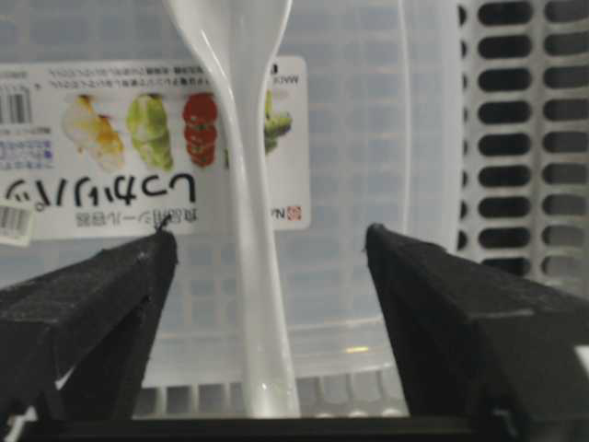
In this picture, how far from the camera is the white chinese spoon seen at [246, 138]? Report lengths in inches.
6.9 inches.
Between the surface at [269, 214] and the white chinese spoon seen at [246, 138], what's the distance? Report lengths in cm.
2.4 centimeters.
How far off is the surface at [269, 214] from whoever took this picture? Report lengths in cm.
18.2 centimeters.
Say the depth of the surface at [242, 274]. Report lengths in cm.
17.8 centimeters.
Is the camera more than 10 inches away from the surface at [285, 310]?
No.
